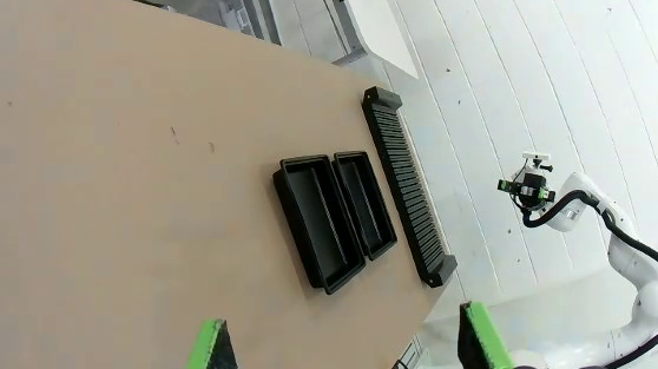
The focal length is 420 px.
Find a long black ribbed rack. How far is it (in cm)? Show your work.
Position in the image: (380, 105)
Opposite edges: (376, 88), (442, 283)
Span in the image = √((442 − 376)² + (283 − 88)²) = 206 px
Actual span ≈ 47.5 cm
Depth = focal length × actual span / span in the image = 420 × 47.5 / 206 = 96.8 cm
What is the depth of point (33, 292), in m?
0.240
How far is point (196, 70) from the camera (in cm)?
48.9
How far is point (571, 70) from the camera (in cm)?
179.7
